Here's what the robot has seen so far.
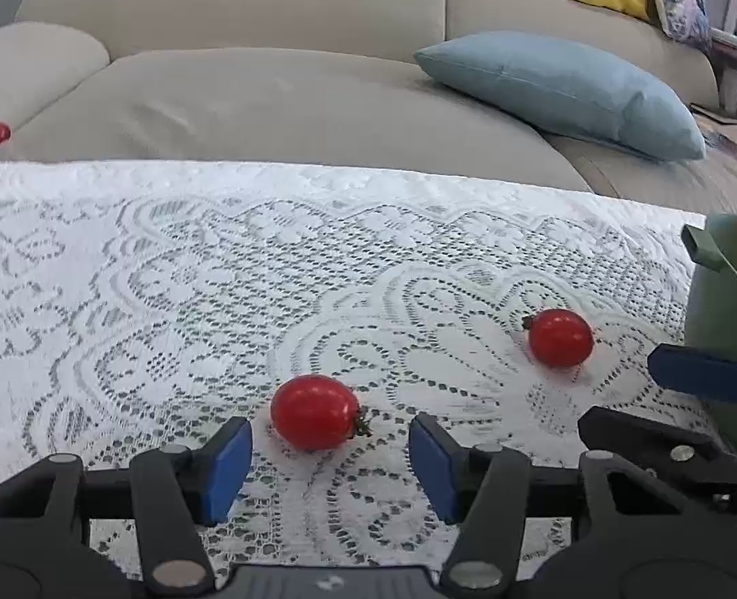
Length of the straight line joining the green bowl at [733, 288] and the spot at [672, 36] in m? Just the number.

1.429

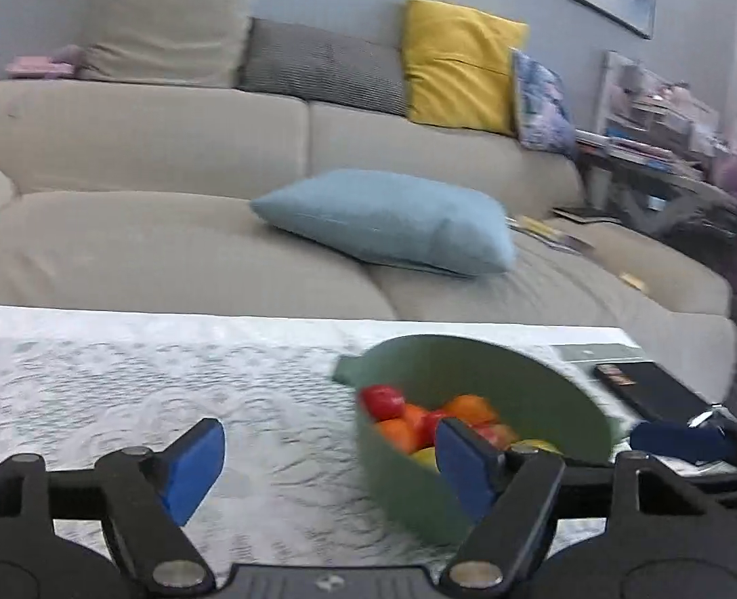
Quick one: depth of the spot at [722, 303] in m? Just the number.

1.130

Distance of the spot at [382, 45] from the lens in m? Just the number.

1.410

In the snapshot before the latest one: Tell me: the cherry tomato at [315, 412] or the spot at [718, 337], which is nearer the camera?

cherry tomato at [315, 412]

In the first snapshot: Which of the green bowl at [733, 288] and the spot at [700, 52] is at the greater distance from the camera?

spot at [700, 52]

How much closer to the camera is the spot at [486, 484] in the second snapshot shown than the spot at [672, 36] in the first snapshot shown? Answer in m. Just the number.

1.038

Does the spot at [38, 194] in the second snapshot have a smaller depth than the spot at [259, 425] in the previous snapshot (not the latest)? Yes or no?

no

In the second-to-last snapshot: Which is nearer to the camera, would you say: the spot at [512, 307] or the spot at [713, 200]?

spot at [512, 307]

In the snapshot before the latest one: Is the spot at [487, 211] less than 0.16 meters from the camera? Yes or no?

no

